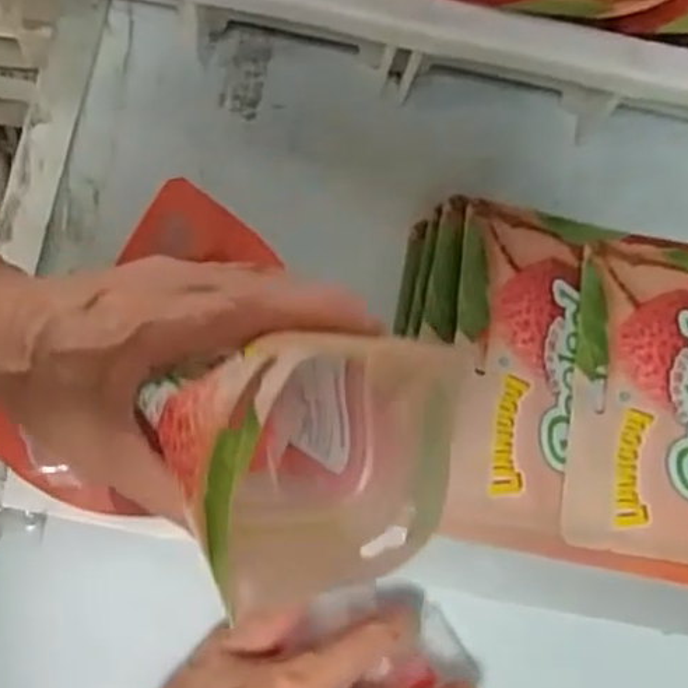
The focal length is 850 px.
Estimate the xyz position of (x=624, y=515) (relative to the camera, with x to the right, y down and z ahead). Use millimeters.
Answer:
(128, 82, 404)

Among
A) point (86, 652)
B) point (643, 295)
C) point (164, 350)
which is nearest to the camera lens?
point (164, 350)

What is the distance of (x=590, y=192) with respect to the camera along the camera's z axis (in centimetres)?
47.2

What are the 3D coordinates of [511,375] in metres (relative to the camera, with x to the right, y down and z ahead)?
(0.076, 0.018, 0.414)

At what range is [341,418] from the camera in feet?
0.96

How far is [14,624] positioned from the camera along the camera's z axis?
0.35 m

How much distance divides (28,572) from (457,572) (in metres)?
0.20

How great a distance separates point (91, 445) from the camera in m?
0.28

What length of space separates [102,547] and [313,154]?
0.23 metres

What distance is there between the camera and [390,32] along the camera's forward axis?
0.41 m

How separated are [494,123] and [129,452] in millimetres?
285

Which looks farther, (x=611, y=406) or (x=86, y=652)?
(x=611, y=406)

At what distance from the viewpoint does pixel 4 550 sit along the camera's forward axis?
0.36 metres

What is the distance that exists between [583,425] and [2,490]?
0.28m

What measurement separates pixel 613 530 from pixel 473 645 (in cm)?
8.4

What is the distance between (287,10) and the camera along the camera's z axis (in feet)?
1.33

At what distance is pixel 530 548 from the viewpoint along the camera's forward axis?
393 mm

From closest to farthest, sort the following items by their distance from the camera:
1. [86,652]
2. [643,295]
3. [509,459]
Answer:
[86,652] < [509,459] < [643,295]

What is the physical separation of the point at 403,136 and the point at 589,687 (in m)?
0.28

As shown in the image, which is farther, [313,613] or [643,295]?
[643,295]

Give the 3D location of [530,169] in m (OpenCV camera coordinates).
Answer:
(0.093, -0.086, 0.471)

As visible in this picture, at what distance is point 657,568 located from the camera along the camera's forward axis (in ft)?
1.31
